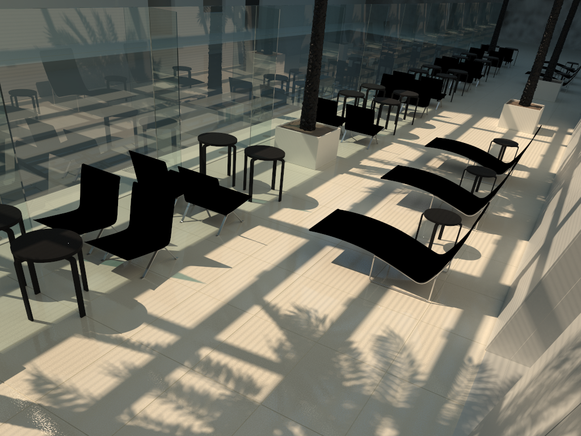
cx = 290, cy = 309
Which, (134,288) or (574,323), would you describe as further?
(134,288)

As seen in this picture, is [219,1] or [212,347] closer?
[212,347]

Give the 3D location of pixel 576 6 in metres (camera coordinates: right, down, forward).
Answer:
(9.99, -10.59, 17.26)

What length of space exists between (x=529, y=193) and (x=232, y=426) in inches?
337

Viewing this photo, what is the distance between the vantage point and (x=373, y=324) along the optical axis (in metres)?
5.82

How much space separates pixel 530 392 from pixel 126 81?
6.95 metres

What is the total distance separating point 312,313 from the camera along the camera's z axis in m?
5.88

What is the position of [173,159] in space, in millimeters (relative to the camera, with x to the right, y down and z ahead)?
(-1944, -2504, 8248)

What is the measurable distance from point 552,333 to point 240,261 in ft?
12.6

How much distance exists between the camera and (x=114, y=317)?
5453 mm

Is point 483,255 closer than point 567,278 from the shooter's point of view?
No

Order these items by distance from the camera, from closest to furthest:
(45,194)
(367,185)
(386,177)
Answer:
1. (45,194)
2. (386,177)
3. (367,185)

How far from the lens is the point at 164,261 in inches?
257

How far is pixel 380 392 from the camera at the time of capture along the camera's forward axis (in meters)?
4.89

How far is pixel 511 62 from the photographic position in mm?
27451

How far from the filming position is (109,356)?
4.93 m

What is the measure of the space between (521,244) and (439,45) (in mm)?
15762

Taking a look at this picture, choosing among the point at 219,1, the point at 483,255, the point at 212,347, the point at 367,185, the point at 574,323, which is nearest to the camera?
the point at 574,323

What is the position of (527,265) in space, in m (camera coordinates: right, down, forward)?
(3.08, -0.57, 6.42)

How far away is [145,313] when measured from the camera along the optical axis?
5567mm

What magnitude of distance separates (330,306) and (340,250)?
1.50 metres

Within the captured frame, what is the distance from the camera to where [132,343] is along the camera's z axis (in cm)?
513

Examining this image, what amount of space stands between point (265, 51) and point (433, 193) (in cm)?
435
